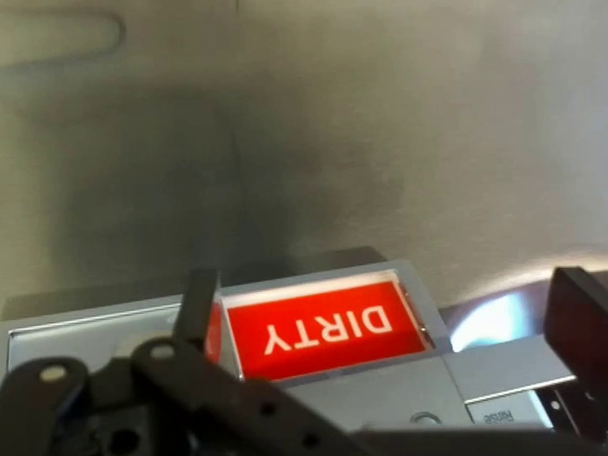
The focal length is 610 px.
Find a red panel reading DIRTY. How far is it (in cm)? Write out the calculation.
Position in the image: (322, 331)
Edge pixels: (236, 346), (411, 317)
Size in the image = √((411 − 236)² + (346 − 317)²) = 177 px
Real size ≈ 7.4 cm
Depth = focal length × real size ÷ size in the image = 610 × 7.4 ÷ 177 = 25.5 cm
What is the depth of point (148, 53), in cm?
38.5
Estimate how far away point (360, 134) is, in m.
0.35
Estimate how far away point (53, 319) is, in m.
0.24
